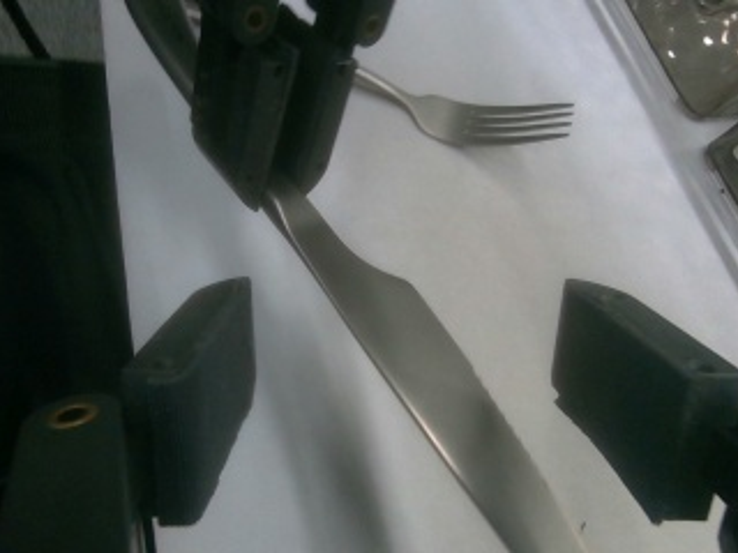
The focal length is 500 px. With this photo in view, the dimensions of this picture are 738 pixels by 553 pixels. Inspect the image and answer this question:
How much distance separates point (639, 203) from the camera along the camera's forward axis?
0.225 m

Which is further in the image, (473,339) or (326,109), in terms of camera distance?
(473,339)

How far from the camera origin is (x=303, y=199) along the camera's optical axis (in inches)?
5.12

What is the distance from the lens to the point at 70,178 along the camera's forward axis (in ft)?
0.736

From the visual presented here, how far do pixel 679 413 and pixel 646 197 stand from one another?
0.186m

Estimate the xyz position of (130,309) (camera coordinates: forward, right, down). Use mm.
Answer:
(153, -74, 10)

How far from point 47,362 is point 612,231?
223mm

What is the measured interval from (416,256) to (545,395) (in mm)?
67

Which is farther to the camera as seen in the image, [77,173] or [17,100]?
[17,100]

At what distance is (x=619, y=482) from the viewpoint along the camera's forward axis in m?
0.171

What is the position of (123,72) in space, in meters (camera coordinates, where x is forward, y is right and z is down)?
(0.185, -0.092, -0.077)

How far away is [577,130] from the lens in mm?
233

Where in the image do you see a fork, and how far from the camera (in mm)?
[471, 116], 217 mm

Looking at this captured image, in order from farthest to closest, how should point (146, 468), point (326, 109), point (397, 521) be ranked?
1. point (397, 521)
2. point (326, 109)
3. point (146, 468)

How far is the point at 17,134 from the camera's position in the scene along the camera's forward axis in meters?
0.249

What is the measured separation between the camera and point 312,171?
13.2 centimetres

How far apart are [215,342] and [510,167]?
17.0cm

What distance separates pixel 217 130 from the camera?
11.8 centimetres
